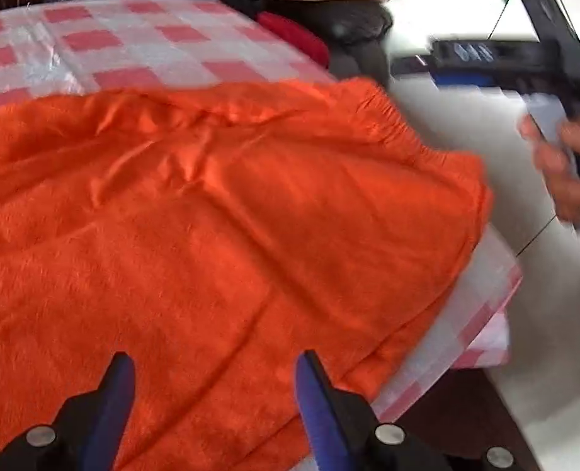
The actual distance between the checkered tabletop seen at column 17, row 52 and the orange pants seen at column 92, row 243 is close to 27cm.
Comparing how far the checkered tabletop seen at column 17, row 52 and the orange pants seen at column 92, row 243 are from the camera, the farther is the checkered tabletop.
The z-distance from the camera to point column 120, row 126 is 21cm.
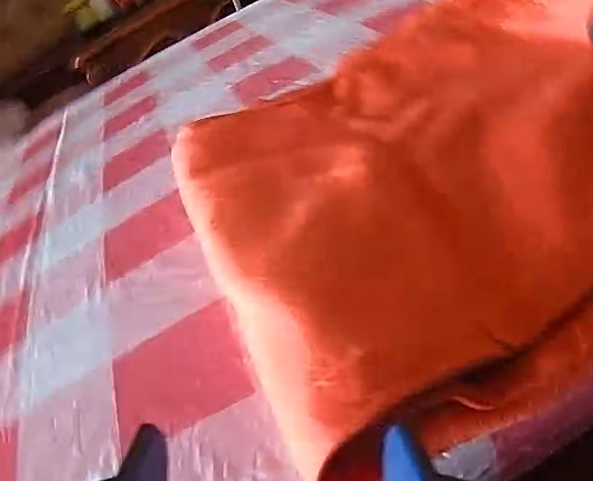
The actual distance between point column 560, row 194 and the pants seen at column 456, row 218 is close to 4cm.
Comparing how far point column 191, row 266 and point column 350, row 277 are from the camera, the farther is point column 191, row 266.
The z-distance from the camera to point column 42, row 36 is 136cm.
